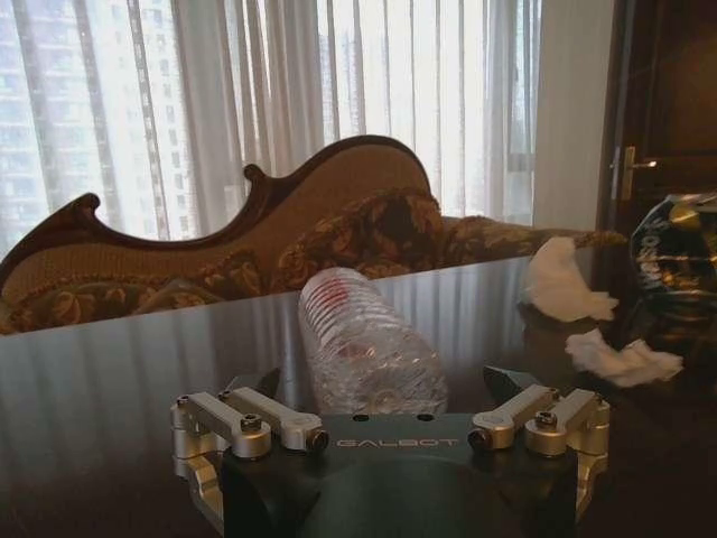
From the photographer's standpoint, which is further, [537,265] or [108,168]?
[108,168]

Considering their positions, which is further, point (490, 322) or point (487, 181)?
point (487, 181)

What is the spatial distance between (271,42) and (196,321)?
2211 mm

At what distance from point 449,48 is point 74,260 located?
235.6 centimetres

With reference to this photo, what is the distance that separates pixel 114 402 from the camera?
0.255 meters

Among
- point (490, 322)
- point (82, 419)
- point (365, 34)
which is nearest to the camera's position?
point (82, 419)

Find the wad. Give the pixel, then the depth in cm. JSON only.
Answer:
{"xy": [559, 284], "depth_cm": 40.5}

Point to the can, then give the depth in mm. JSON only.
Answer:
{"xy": [672, 253], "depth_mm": 425}

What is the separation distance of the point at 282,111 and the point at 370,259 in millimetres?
1144

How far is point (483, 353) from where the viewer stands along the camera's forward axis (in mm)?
321

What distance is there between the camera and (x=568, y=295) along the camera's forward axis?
0.396 m

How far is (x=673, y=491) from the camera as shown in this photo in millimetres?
183

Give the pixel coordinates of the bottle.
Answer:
(365,349)

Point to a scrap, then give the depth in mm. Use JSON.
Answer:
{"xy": [623, 360], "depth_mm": 270}

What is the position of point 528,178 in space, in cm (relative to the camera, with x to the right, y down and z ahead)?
(118.8, -67.1, 309.0)

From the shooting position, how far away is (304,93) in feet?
7.699

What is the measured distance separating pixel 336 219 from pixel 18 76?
1.445 m

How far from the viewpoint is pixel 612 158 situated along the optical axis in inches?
80.77

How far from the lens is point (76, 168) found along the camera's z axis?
6.341 ft

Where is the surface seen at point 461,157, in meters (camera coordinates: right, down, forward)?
(0.655, -0.751, 2.832)

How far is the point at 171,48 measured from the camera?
2014 mm
